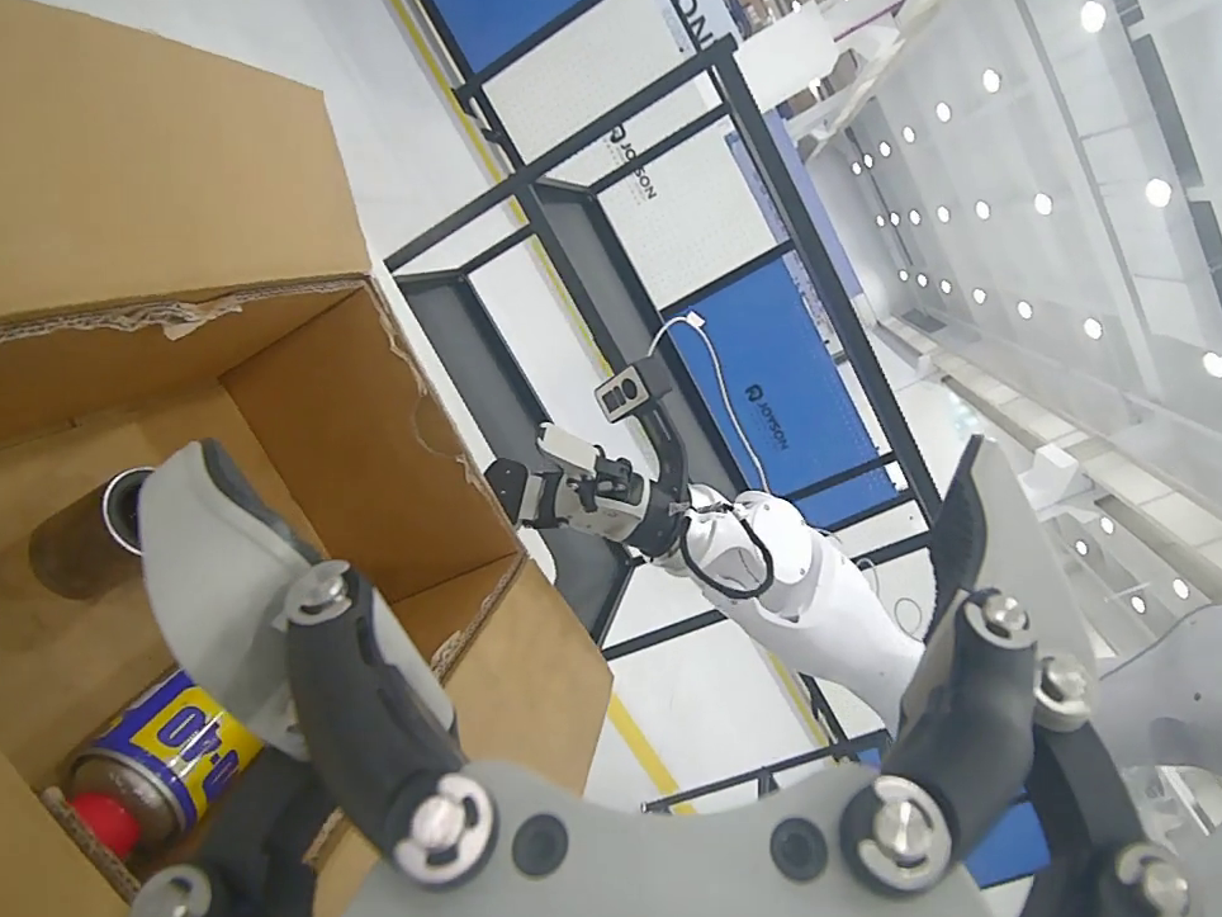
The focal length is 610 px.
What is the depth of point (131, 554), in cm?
28.4
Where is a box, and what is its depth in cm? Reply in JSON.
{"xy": [89, 155], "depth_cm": 23.6}
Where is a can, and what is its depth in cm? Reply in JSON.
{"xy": [159, 754], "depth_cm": 26.7}
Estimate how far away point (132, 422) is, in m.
0.371
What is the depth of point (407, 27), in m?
2.773
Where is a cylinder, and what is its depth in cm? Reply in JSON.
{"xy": [89, 534], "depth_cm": 27.7}
